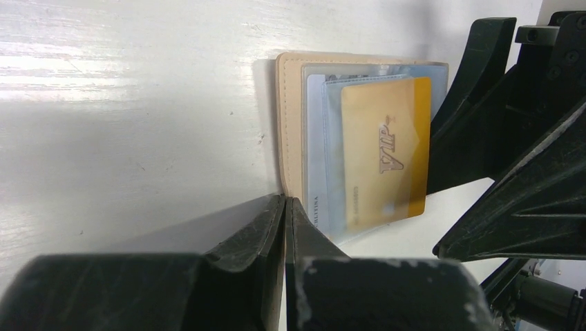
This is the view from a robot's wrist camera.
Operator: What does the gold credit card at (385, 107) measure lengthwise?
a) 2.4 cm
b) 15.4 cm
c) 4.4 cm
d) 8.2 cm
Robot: d
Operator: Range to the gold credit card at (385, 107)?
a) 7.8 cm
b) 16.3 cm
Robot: b
